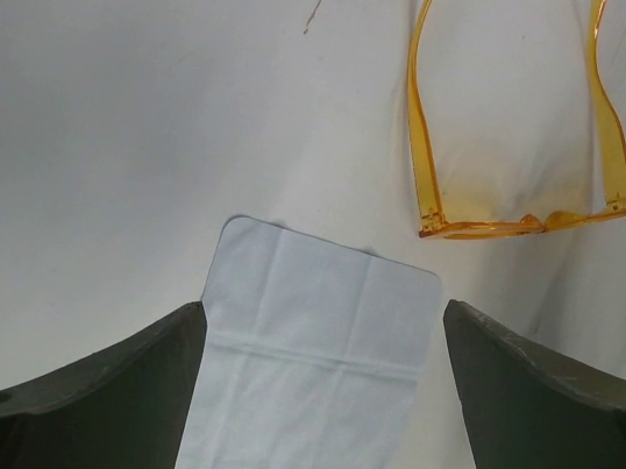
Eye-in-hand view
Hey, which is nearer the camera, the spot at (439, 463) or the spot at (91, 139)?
The spot at (91, 139)
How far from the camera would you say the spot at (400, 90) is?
Approximately 25.1 cm
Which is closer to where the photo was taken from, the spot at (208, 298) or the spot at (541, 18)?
The spot at (208, 298)
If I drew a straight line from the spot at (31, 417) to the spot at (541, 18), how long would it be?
Approximately 32.4 cm
